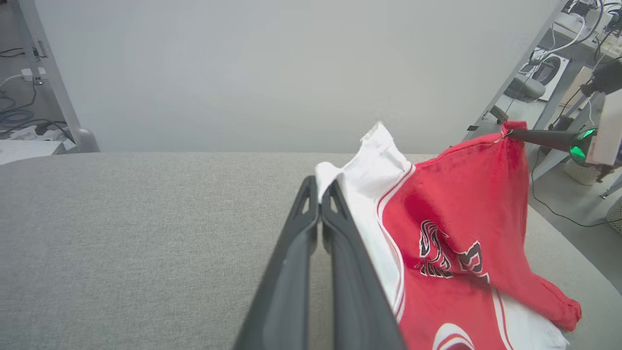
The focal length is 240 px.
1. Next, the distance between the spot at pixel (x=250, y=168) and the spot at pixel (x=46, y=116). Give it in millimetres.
1123 millimetres
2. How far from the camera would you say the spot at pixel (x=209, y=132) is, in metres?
0.658 metres
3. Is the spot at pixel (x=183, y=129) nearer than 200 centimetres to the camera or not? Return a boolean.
True
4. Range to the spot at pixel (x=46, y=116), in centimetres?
92.9 centimetres
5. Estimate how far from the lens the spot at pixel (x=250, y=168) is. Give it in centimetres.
43.0 centimetres
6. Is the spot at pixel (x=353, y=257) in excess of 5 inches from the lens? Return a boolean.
False
